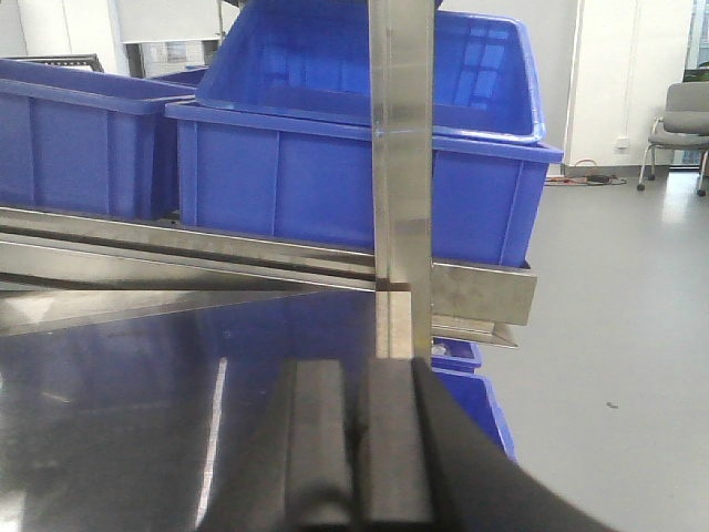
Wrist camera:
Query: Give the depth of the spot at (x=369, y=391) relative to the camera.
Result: 102 mm
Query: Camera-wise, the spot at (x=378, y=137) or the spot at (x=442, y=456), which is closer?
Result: the spot at (x=442, y=456)
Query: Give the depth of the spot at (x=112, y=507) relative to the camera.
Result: 311 mm
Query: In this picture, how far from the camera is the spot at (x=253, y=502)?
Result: 75 mm
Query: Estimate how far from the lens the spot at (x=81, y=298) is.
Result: 613 mm
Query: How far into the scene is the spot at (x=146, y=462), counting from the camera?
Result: 347 mm
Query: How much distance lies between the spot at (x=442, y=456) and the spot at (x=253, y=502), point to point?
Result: 28 mm
